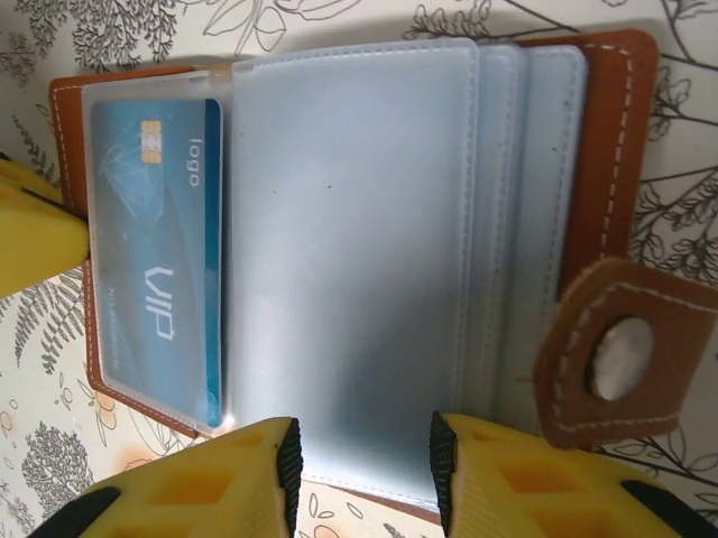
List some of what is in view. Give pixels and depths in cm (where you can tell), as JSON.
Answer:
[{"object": "clear sleeves", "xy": [359, 259]}, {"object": "strap", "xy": [663, 304], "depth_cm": 6.8}]

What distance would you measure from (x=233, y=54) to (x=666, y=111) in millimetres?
97

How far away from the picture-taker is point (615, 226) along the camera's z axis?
0.077m

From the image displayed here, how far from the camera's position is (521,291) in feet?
0.273

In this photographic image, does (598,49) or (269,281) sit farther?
(269,281)

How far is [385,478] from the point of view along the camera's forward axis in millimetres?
97

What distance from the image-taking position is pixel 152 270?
0.396ft

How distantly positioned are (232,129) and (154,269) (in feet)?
0.154

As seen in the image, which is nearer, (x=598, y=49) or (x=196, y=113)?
(x=598, y=49)

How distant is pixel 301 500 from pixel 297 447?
0.144ft

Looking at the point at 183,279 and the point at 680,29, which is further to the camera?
the point at 183,279

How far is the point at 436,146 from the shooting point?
0.261ft

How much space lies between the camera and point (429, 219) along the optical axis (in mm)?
83

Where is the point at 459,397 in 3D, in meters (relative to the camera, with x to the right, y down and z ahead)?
(0.020, 0.026, 0.089)

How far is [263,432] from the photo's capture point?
0.081 metres

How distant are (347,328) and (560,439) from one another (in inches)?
1.77

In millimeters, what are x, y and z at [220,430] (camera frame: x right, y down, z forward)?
(-39, 45, 121)

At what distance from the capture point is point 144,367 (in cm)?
13.0
